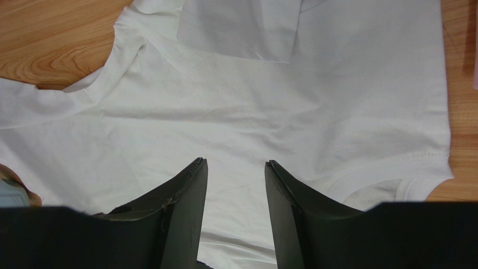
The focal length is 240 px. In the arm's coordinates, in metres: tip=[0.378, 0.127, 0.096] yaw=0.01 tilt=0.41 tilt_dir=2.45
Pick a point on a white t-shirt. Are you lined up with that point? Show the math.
White t-shirt: at (312, 93)
Where the gripper would land: (264, 102)
Error right in the image ≈ 0.038 m
Error up in the image ≈ 0.014 m
Image right, in the arm's axes = (cos(yaw), sin(yaw)) = (cos(0.01), sin(0.01)) = (1.000, 0.010)
Image up, in the arm's axes = (-sin(yaw), cos(yaw)) = (-0.010, 1.000)
Move = error right × image right + error up × image up = 0.038 × (1.000, 0.010) + 0.014 × (-0.010, 1.000) = (0.038, 0.014) m
Target = tip + move = (0.378, 0.127) + (0.038, 0.014) = (0.416, 0.141) m
Length of the move = √(0.038² + 0.014²) = 0.040 m
Lined up (within 0.02 m)? 0.040 ≥ 0.02, so no
